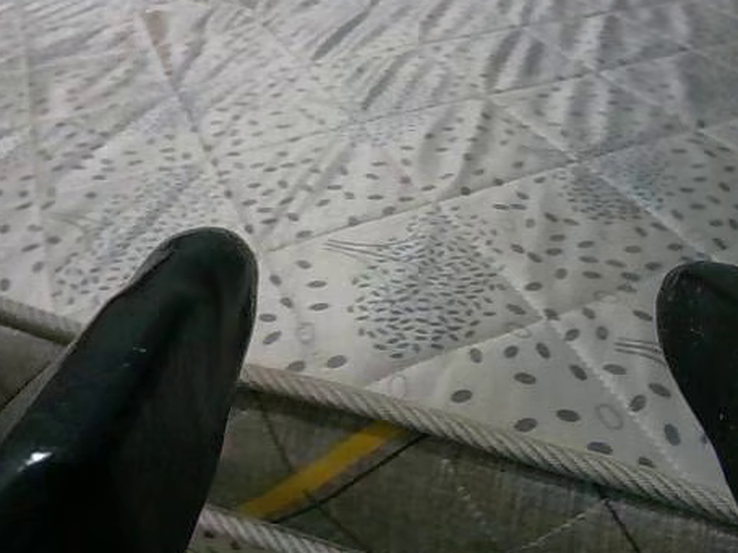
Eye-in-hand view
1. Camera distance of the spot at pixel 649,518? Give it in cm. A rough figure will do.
The camera sees the spot at pixel 649,518 at a depth of 23 centimetres.
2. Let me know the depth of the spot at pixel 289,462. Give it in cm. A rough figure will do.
Looking through the camera, the spot at pixel 289,462 is about 28 centimetres away.
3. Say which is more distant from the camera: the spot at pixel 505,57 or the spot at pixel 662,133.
Between the spot at pixel 505,57 and the spot at pixel 662,133, the object deeper in the scene is the spot at pixel 505,57.
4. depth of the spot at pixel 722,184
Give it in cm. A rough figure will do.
Along the camera's viewing axis, the spot at pixel 722,184 is 36 centimetres out.
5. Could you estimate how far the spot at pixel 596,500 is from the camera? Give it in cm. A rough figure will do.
The spot at pixel 596,500 has a depth from the camera of 24 centimetres.
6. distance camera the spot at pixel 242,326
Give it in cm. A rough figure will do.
Along the camera's viewing axis, the spot at pixel 242,326 is 10 centimetres out.
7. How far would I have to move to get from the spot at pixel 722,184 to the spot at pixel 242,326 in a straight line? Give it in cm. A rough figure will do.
The straight-line distance between the spot at pixel 722,184 and the spot at pixel 242,326 is 35 centimetres.
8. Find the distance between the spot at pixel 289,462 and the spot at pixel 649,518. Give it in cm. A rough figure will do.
Going straight from the spot at pixel 289,462 to the spot at pixel 649,518 covers 14 centimetres.
